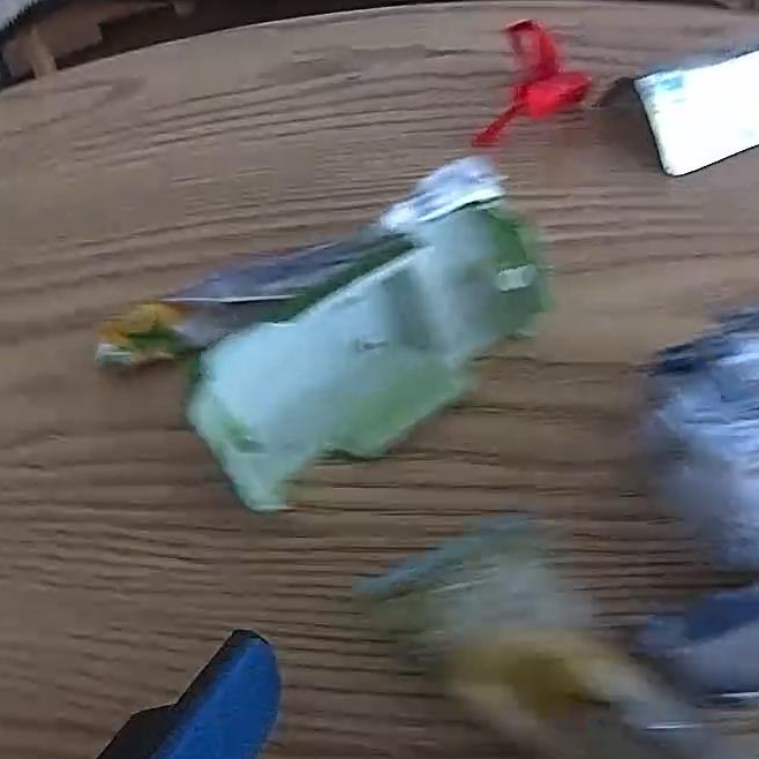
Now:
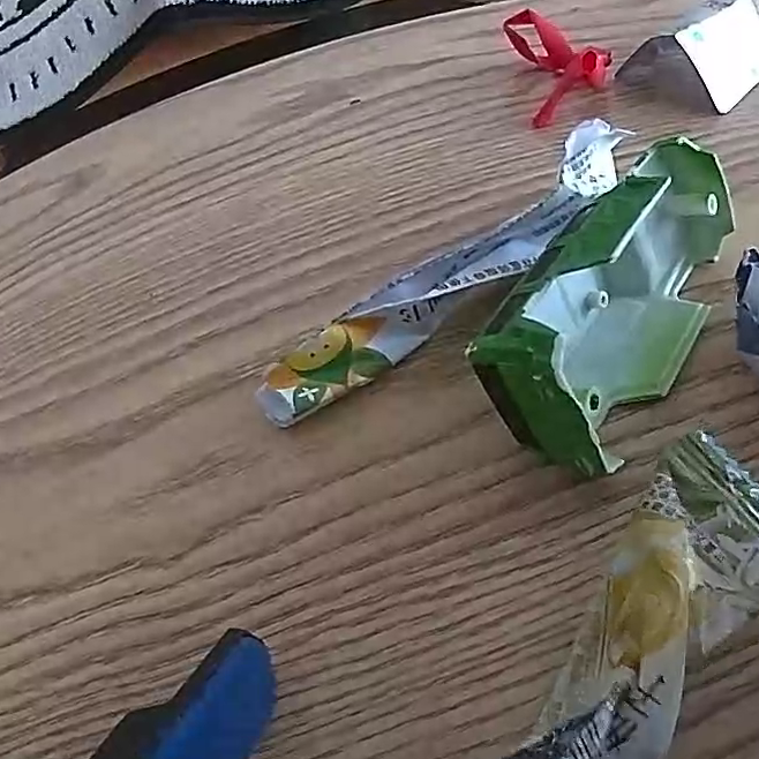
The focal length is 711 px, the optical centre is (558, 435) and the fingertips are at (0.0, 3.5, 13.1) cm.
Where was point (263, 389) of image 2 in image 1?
[98, 338]
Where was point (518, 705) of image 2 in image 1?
[126, 660]
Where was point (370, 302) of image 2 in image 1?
[193, 291]
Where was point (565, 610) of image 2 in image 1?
[188, 607]
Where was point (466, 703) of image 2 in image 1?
[98, 640]
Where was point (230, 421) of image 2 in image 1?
[80, 354]
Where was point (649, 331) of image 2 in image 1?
[396, 391]
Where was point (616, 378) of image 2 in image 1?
[341, 427]
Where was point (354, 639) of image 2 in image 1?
[61, 558]
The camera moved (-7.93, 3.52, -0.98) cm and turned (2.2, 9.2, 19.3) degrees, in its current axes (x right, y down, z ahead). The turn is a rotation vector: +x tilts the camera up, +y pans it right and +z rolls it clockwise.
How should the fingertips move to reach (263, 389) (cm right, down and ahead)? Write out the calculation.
Match in image 1: (98, 338)
Lens distortion: too large to triangulate
Estimated depth ≈ 14.2 cm
Right of the camera ≈ -6.3 cm
Down from the camera ≈ -1.0 cm
Offset = (right, down, depth) − fingertips = (-6.3, -1.0, 14.2) − (0.0, 3.5, 13.1) = (-6.3, -4.5, 1.1) cm
If I closed now, would that point be between the fingertips? no
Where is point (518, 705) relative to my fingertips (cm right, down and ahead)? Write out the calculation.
Match in image 1: (126, 660)
Lens distortion: too large to triangulate
Estimated depth ≈ 11.3 cm
Right of the camera ≈ -0.7 cm
Down from the camera ≈ 4.5 cm
Offset = (right, down, depth) − fingertips = (-0.7, 4.5, 11.3) − (0.0, 3.5, 13.1) = (-0.7, 1.0, -1.8) cm
If I closed now, would that point be between the fingertips? yes
